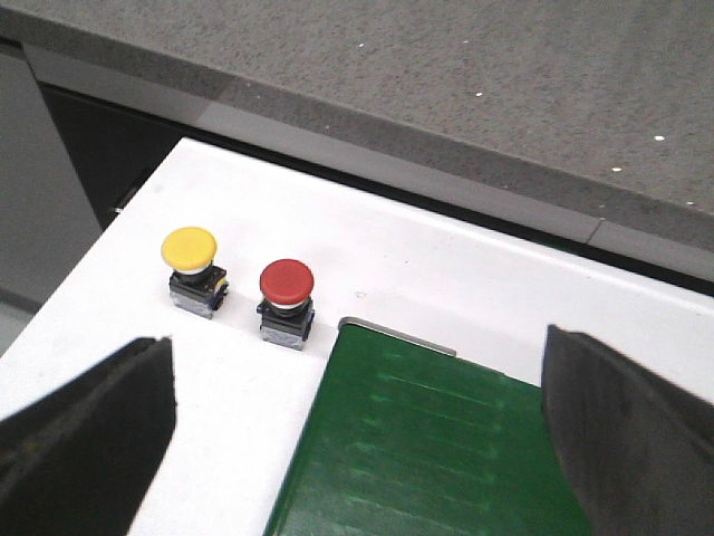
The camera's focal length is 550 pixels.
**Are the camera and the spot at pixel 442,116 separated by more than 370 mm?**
yes

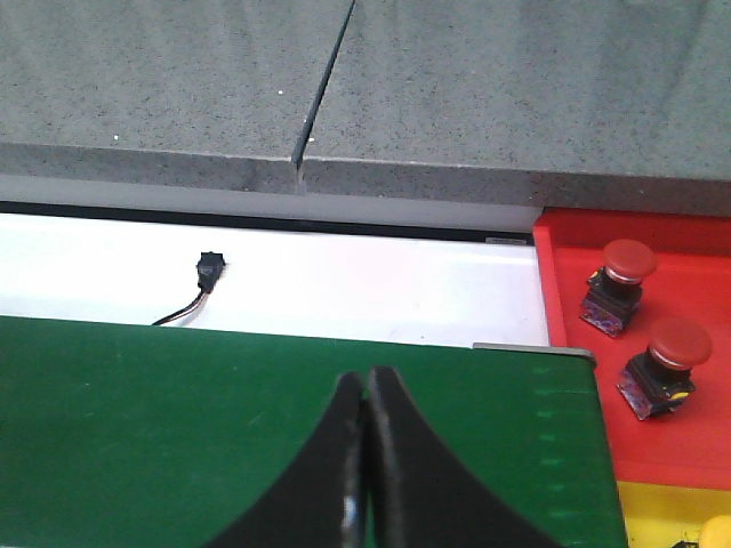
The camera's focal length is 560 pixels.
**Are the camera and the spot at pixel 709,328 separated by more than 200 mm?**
yes

